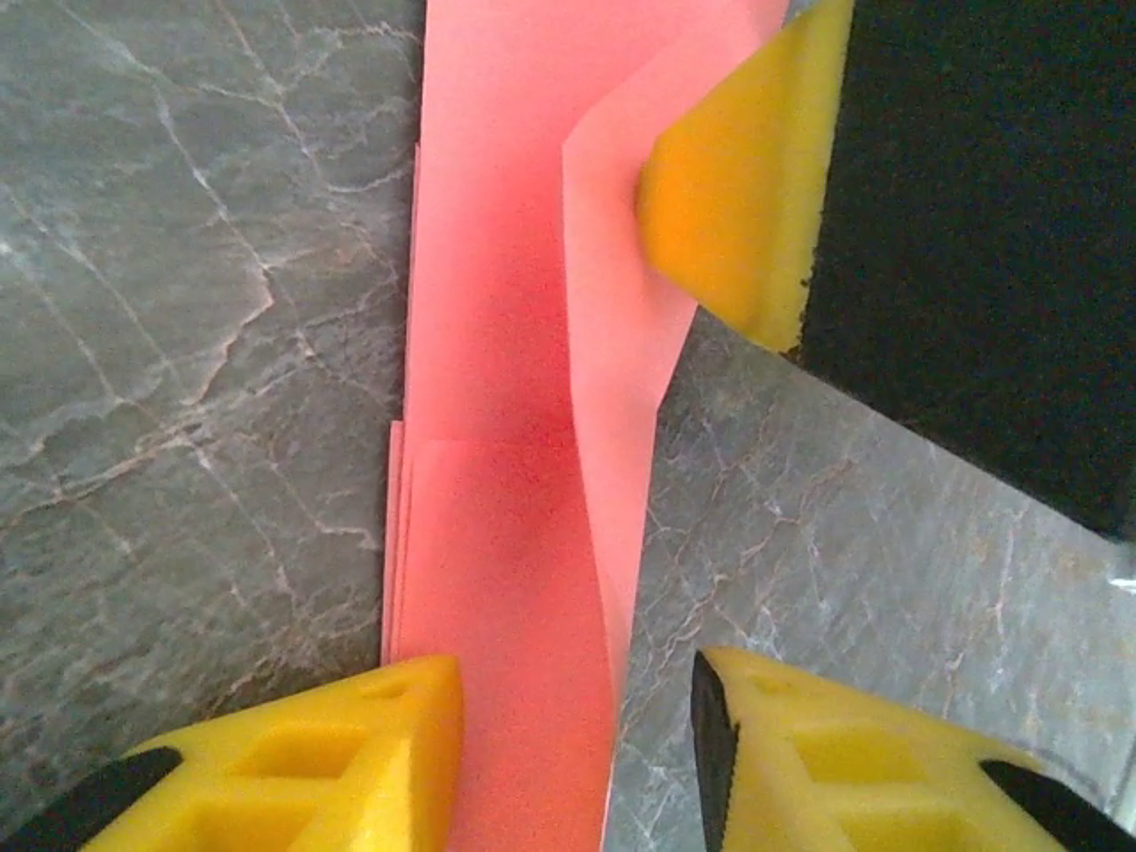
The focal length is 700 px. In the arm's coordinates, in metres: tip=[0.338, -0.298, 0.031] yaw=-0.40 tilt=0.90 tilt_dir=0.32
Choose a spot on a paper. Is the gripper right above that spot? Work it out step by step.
Paper: pixel (499, 355)
Where the gripper would land: (498, 666)
Gap right in the image: about -0.001 m
Gap up in the image: about 0.048 m
Image right, in the arm's axes = (cos(yaw), sin(yaw)) = (cos(-0.40), sin(-0.40)) = (0.921, -0.389)
Image up, in the arm's axes = (-sin(yaw), cos(yaw)) = (0.389, 0.921)
Move = gap right * image right + gap up * image up = -0.001 * (0.921, -0.389) + 0.048 * (0.389, 0.921) = (0.018, 0.045) m
Goal = tip + move = (0.338, -0.298) + (0.018, 0.045) = (0.356, -0.253) m
Length of the move = sqrt(0.018^2 + 0.045^2) = 0.048 m
Lined up (within 0.02 m)? 0.048 >= 0.02, so no
